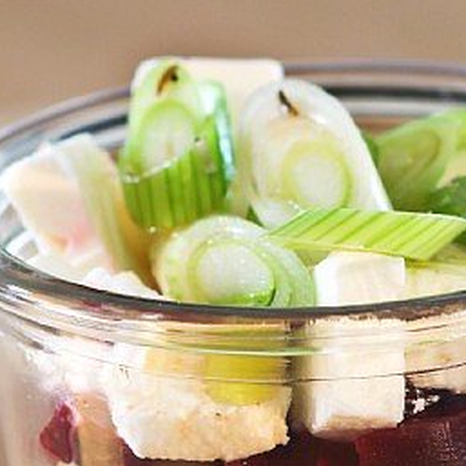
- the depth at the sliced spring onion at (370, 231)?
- 50.2cm
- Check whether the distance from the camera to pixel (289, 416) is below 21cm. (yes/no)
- no
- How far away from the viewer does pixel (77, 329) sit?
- 50.1cm
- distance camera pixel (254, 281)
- 49.8cm
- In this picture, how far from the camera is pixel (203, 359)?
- 48.9cm
